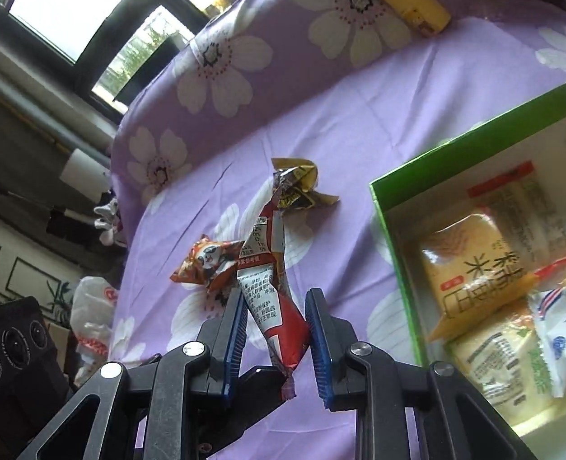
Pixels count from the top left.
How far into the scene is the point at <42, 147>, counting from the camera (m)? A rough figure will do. 0.93 m
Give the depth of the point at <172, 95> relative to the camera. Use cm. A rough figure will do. 52 cm
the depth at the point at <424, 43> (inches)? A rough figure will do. 12 in
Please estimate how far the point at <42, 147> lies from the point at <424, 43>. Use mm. 1517 mm
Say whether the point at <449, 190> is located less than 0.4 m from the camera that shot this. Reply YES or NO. YES
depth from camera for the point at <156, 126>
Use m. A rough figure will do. 0.57 m
